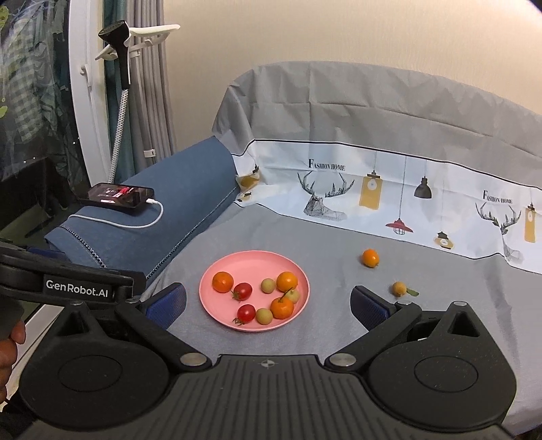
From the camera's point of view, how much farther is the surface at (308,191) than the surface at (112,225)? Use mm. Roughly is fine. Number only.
404
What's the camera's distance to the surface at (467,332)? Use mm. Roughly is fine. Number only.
64
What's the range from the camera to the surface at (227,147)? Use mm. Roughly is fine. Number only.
782
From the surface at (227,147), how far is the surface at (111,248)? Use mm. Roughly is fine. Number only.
525
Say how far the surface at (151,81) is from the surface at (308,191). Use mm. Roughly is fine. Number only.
831
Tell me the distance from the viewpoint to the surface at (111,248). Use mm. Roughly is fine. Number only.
365
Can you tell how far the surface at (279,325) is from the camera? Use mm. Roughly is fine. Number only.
378
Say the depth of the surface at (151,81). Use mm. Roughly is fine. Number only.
889
